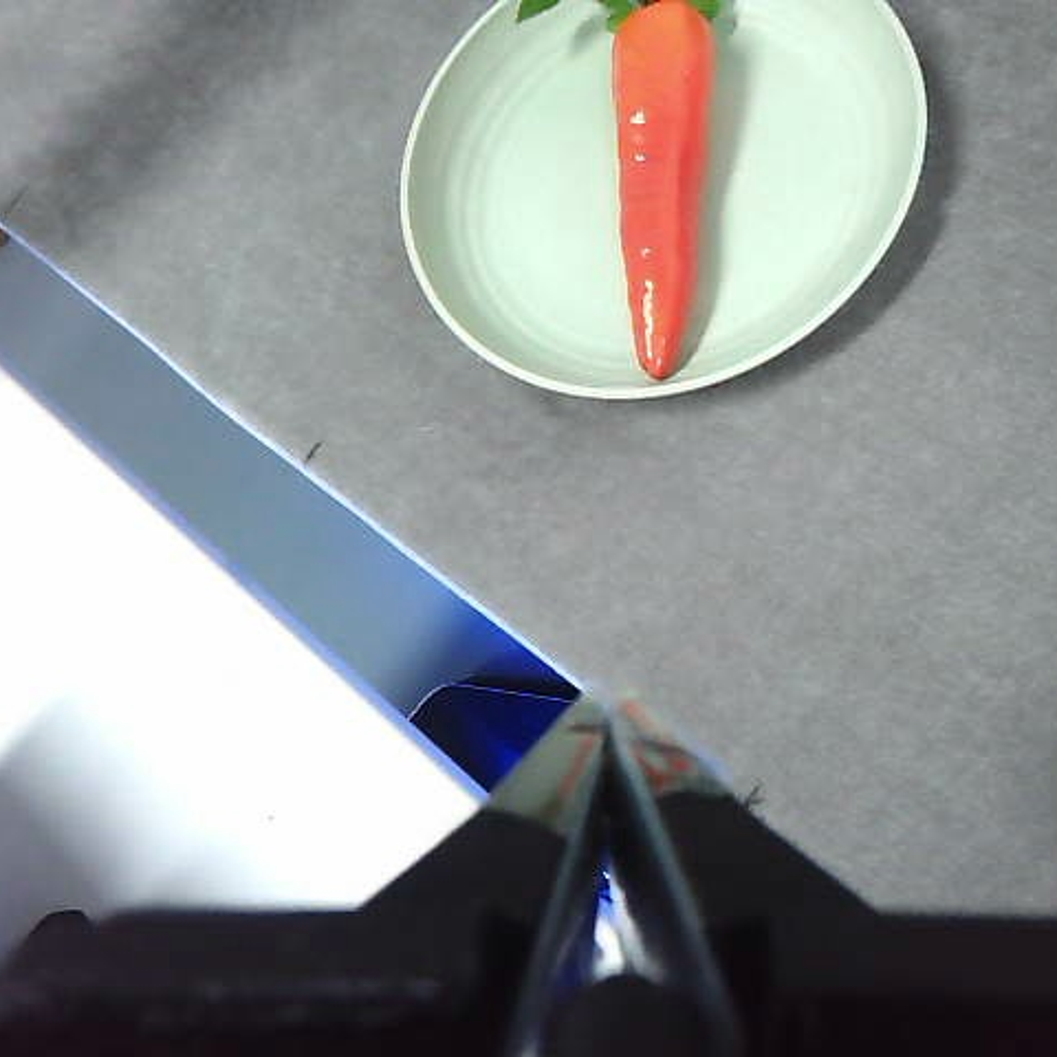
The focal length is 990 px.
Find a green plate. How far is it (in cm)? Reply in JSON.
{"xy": [813, 243], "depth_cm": 36.6}
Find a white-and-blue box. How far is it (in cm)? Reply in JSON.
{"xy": [153, 683], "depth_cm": 38.8}
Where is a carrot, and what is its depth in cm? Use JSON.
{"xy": [661, 177], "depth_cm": 36.1}
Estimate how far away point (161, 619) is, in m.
0.391
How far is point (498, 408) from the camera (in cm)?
38.6
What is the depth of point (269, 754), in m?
0.371
